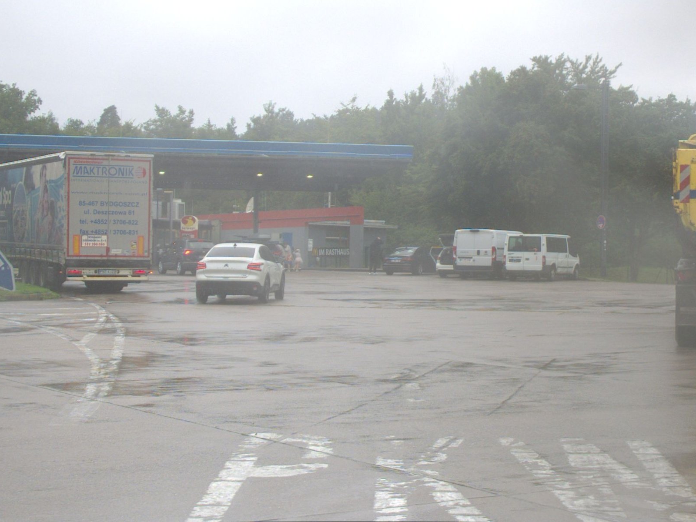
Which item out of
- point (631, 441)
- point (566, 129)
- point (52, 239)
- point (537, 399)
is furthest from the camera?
point (566, 129)

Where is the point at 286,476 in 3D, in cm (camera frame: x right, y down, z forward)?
(-38, 133, 927)

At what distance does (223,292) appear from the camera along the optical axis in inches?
1423

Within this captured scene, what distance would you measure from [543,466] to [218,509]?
9.10ft

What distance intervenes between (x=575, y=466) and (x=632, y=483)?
784 mm

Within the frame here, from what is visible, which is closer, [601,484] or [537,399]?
[601,484]

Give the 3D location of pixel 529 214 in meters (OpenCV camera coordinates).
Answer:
(9.11, -2.32, 74.86)

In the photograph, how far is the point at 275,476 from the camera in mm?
9495

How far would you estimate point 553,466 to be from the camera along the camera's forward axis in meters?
10.2

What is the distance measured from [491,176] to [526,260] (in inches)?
510

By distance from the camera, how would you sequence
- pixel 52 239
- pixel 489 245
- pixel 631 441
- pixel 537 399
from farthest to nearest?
pixel 489 245 → pixel 52 239 → pixel 537 399 → pixel 631 441

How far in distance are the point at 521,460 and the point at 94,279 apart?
1291 inches

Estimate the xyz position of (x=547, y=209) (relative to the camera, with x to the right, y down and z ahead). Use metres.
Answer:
(10.05, -2.58, 74.98)

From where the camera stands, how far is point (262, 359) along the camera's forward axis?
118 feet

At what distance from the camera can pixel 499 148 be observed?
242 ft

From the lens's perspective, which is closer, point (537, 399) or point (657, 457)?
point (657, 457)

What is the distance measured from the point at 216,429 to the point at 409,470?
2.22 meters

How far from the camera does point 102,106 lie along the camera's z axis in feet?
138

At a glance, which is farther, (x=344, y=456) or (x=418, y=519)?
(x=344, y=456)

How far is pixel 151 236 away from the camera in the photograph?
42543mm

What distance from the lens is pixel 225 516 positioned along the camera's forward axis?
803 cm

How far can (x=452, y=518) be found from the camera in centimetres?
812

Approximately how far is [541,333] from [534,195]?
155ft
